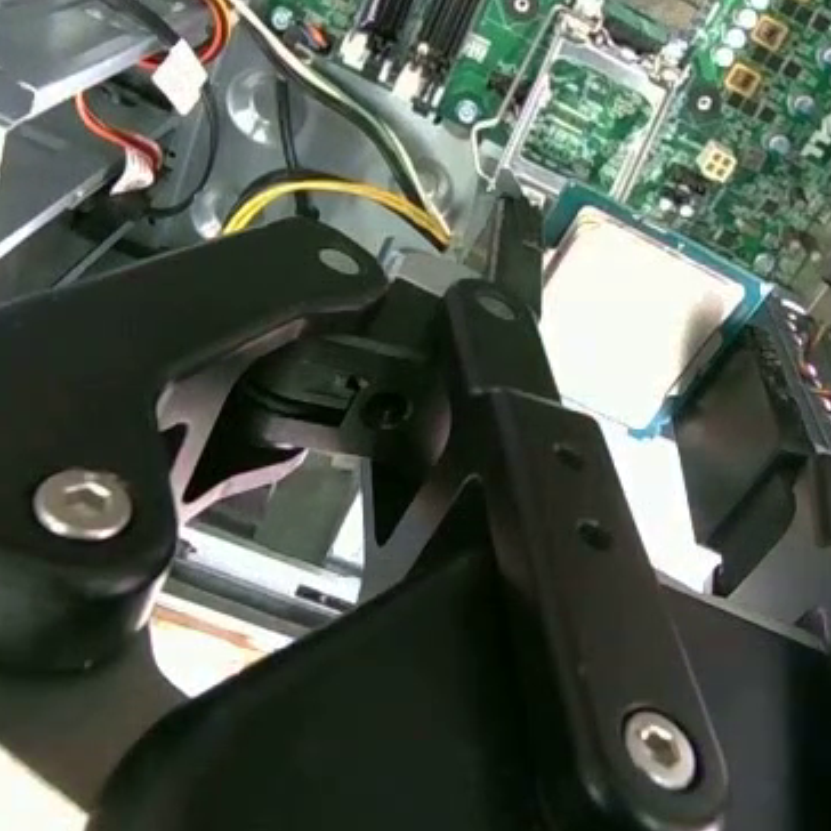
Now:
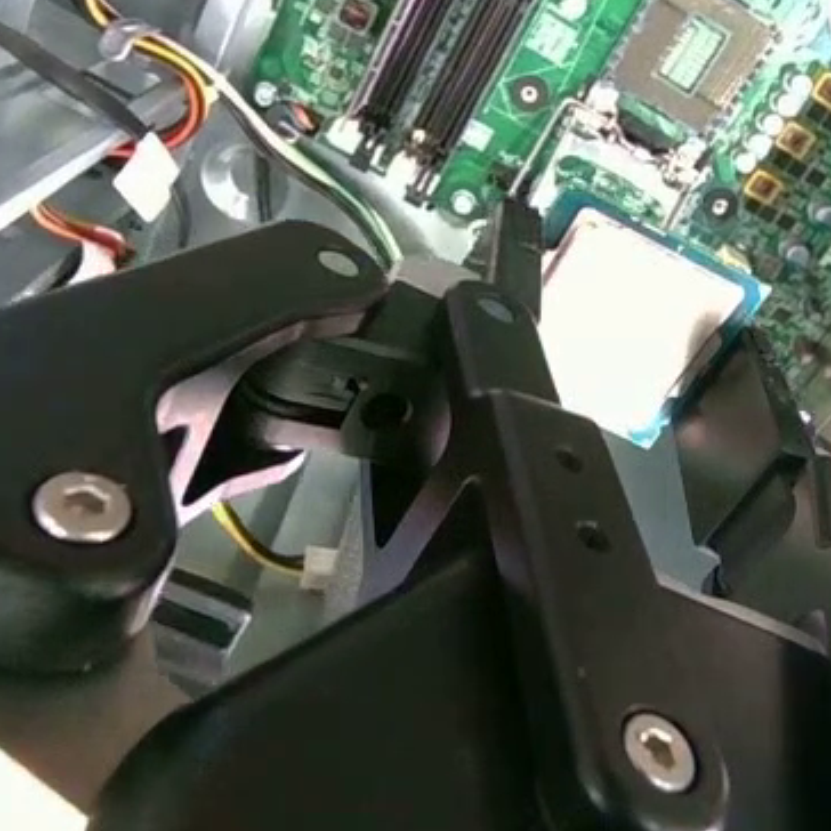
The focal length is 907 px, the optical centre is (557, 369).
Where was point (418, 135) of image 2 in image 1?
[422, 48]
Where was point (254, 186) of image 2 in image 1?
[275, 109]
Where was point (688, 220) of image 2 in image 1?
[675, 118]
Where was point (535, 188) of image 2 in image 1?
[531, 92]
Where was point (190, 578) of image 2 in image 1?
hidden
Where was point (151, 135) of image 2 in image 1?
[183, 43]
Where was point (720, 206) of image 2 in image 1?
[704, 103]
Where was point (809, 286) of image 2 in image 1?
[793, 177]
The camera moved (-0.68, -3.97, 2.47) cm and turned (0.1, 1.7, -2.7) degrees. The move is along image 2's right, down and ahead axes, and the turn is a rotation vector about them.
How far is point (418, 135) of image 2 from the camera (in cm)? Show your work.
Match in image 1: (422, 48)
Lens distortion: small
Corrected for the turn = (422, 48) rotated by (-0.1, -1.7, 2.7) degrees = (410, 42)
Parallax in y = 42 - 135 = -93 px
Pixels from centre = 42 - 369 = -327 px
Depth = (focal length * move down - pixels from centre * move ahead) / parallax = (907 * (-3.97) - (-327) * 2.47) / (-93) = (-3600.79 - (-807.69)) / (-93) = -2793.1 / (-93) = 30.0 cm
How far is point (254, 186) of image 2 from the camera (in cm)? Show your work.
Match in image 1: (275, 109)
Lens distortion: small
Corrected for the turn = (275, 109) rotated by (-0.1, -1.7, 2.7) degrees = (258, 94)
Parallax in y = 94 - 186 = -92 px
Pixels from centre = 94 - 369 = -275 px
Depth = (focal length * move down - pixels from centre * move ahead) / parallax = (907 * (-3.97) - (-275) * 2.47) / (-92) = (-3600.79 - (-679.25)) / (-92) = -2921.54 / (-92) = 31.8 cm
